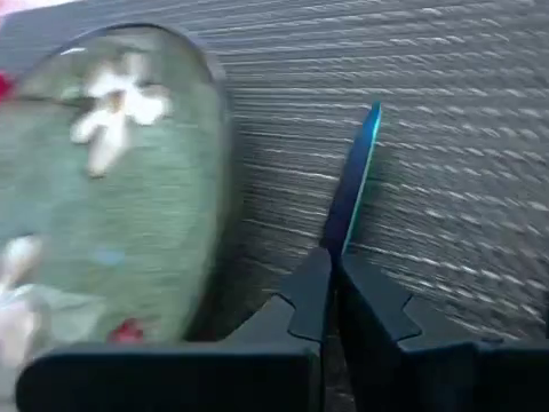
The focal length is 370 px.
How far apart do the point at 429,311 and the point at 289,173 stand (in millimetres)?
98

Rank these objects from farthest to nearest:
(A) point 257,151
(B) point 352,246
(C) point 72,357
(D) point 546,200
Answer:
1. (A) point 257,151
2. (B) point 352,246
3. (D) point 546,200
4. (C) point 72,357

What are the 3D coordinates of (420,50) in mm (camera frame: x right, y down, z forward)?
(58, -62, 143)

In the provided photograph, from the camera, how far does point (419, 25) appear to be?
148mm

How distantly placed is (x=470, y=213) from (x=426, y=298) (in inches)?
1.18

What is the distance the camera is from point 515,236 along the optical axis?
10.2 centimetres

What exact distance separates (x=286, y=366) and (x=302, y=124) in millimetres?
138

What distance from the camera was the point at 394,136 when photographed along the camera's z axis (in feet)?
0.44

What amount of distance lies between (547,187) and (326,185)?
72 mm

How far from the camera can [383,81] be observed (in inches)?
5.79

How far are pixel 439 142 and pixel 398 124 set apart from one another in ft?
0.06

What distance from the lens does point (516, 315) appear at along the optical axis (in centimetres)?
9.5

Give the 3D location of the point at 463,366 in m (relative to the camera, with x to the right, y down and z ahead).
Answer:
(0.019, 0.016, 0.035)

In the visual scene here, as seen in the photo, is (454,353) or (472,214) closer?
(454,353)

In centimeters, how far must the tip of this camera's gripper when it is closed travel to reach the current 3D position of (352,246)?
2.1

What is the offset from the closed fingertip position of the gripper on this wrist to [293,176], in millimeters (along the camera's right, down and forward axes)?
(-12, -31, 46)

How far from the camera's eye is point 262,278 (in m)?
0.14

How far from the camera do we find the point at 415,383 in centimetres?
4.7

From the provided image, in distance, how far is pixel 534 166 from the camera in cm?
10.6

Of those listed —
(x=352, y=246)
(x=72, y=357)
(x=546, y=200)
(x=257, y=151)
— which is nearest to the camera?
(x=72, y=357)

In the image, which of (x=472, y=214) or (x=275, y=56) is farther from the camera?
(x=275, y=56)

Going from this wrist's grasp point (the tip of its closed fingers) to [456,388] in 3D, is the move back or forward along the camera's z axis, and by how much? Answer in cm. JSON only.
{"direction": "back", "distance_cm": 7.1}

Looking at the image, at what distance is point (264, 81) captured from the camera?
0.607 feet

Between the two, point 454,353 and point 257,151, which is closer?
point 454,353

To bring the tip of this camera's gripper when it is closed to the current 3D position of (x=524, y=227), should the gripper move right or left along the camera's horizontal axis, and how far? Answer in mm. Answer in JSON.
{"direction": "right", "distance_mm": 52}

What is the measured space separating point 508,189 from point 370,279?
0.200ft

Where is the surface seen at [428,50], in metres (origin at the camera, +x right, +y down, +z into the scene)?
(0.061, -0.061, 0.141)
